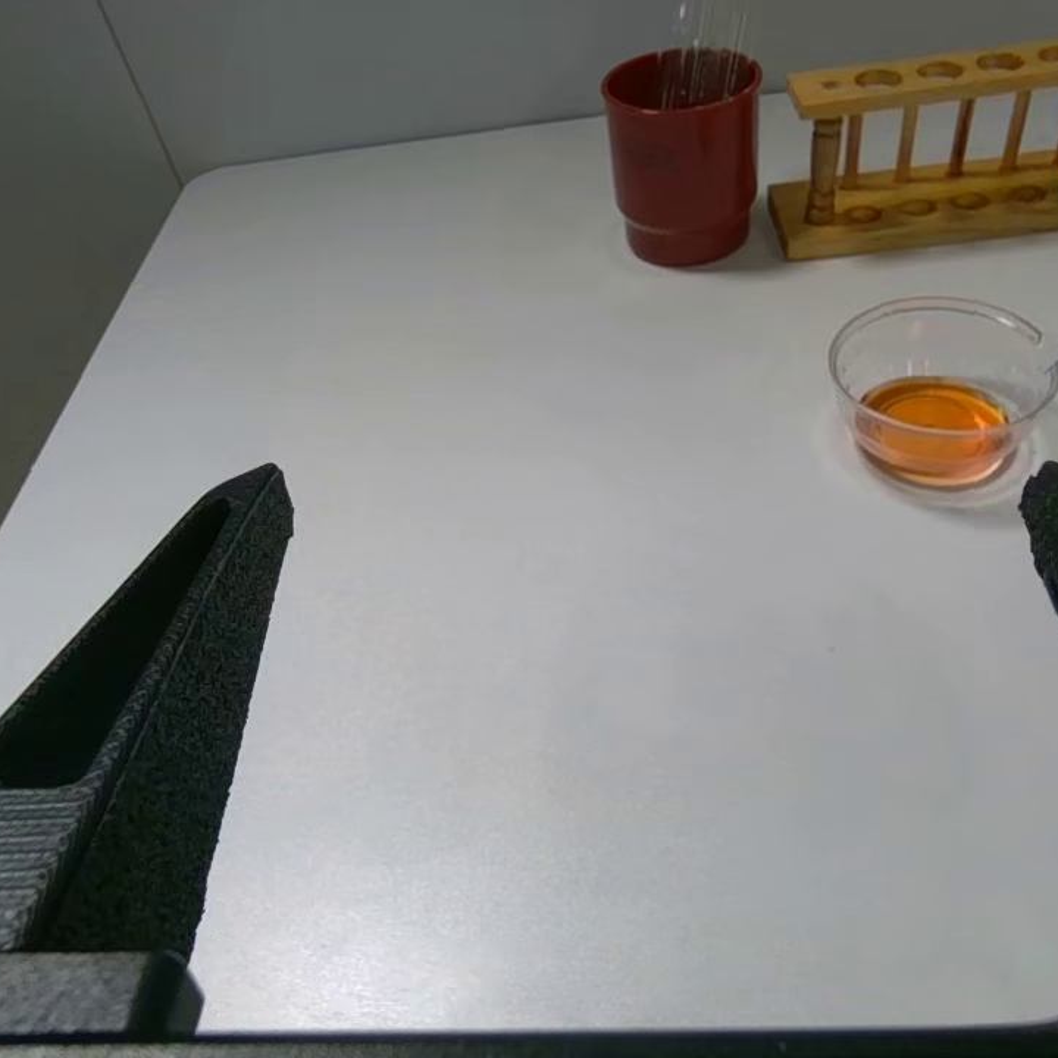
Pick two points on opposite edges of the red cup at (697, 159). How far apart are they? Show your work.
Physical span ≈ 7.2 cm
Endpoints: (611, 158), (754, 161)
Span in the image = sqrt((754 - 611)^2 + (161 - 158)^2) = 143 px
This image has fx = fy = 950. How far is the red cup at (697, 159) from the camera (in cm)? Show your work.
Distance from the camera = focal length * physical span / span in the image = 950 * 7.2 / 143 = 47.8 cm
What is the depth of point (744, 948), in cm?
26.7
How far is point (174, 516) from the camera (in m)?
0.428
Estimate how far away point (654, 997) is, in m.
0.261
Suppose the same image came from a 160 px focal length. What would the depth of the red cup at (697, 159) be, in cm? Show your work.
Distance from the camera = focal length * physical span / span in the image = 160 * 7.2 / 143 = 8.1 cm
